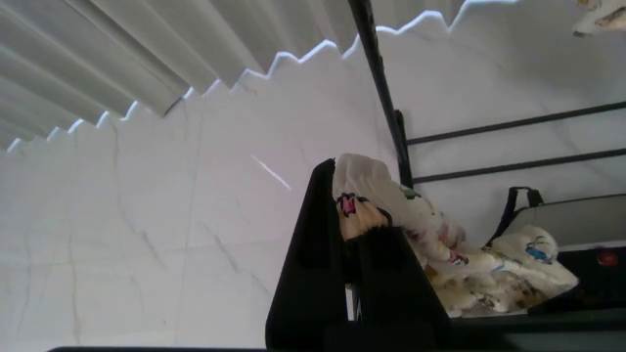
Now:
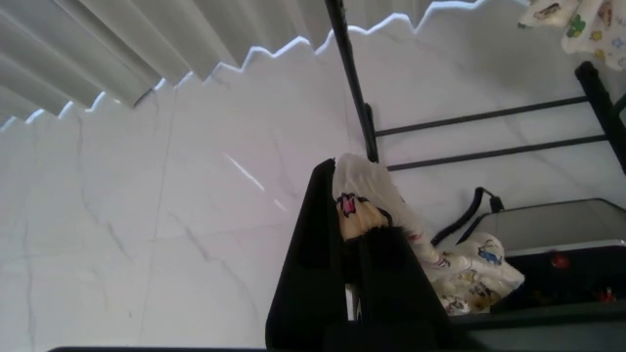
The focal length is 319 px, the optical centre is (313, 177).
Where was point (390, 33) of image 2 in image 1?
[422, 33]
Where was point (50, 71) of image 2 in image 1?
[86, 84]
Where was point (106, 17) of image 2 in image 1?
[135, 31]
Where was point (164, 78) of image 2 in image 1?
[192, 87]
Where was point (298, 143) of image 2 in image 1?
[326, 152]
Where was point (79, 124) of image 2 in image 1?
[115, 133]
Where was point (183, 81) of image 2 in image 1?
[210, 89]
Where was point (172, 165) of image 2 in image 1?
[202, 174]
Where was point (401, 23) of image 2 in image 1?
[434, 22]
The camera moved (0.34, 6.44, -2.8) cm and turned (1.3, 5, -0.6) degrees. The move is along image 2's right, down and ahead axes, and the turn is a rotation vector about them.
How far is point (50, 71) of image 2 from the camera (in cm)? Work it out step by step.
In image 1: (86, 84)
Lens distortion: too large to triangulate
Depth ≈ 147.2 cm
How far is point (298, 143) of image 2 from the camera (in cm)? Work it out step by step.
In image 1: (326, 152)
Lens distortion: small
With the camera's turn undone = (326, 152) rotated by (-1.3, -5, 0.6) degrees = (298, 159)
Disparity in y = 159 − 143 = 16 px
Pixels from centre = 159 − 177 = -18 px
Depth = (focal length × move down − pixels from centre × move ahead) ÷ disparity = (319 × 6.44 − (-18) × (-2.8)) ÷ 16 = (2054.36 − 50.4) ÷ 16 = 2003.96 ÷ 16 = 125.2 cm
